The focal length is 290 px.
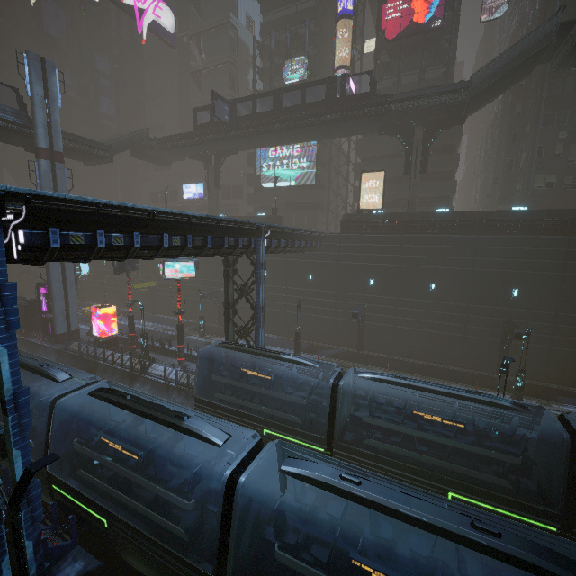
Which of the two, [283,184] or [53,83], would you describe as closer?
[53,83]

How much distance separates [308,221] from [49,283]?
31294mm

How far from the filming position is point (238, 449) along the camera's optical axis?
1688 centimetres

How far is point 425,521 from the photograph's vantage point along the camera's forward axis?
20.0 ft

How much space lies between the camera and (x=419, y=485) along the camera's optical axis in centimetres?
1166

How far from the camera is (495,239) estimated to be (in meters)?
24.0

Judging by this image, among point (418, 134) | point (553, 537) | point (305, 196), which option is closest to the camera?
point (553, 537)

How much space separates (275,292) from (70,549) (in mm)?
25847

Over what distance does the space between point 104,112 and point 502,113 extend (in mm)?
70964

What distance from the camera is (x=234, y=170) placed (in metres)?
53.4

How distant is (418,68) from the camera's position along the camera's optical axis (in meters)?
34.9

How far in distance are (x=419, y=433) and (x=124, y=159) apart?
74261 mm

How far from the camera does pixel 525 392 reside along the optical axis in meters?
22.1

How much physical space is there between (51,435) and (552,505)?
60.4ft

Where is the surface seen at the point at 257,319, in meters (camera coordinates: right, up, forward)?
(-2.04, -2.10, 19.48)

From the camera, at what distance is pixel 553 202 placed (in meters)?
30.7

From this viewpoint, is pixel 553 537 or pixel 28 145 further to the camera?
pixel 28 145

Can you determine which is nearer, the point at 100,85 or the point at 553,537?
the point at 553,537

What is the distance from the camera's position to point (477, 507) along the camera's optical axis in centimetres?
1084

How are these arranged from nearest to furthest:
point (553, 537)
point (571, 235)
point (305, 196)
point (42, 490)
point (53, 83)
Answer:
point (553, 537)
point (42, 490)
point (571, 235)
point (53, 83)
point (305, 196)

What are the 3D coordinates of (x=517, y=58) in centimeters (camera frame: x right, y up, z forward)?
(1818, 1811, 2277)

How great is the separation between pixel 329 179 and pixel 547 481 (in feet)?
123

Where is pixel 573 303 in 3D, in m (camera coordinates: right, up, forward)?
(22.37, -1.23, 22.55)
